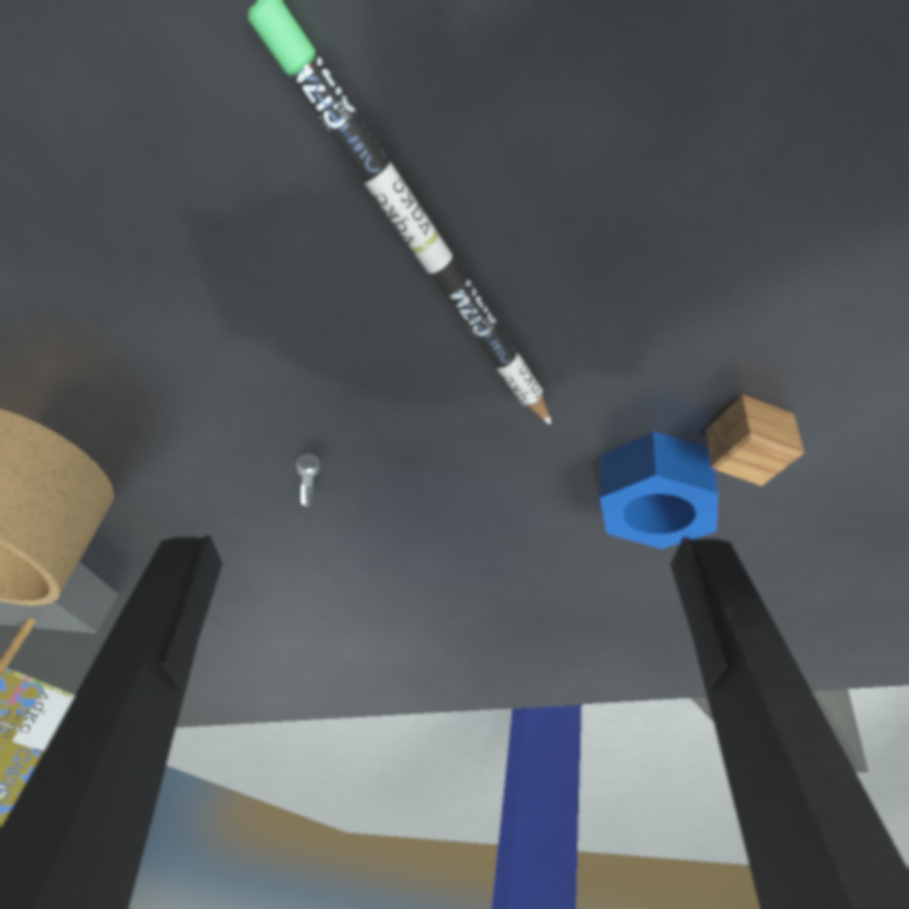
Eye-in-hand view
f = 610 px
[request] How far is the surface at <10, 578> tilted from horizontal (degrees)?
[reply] 87 deg
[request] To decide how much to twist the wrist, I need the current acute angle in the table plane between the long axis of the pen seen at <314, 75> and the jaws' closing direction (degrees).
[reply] 57 deg
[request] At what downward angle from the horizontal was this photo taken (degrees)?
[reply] 39 deg
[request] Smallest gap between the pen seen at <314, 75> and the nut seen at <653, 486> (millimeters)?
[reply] 27 mm
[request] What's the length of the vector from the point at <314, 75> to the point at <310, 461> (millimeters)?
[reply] 150 mm
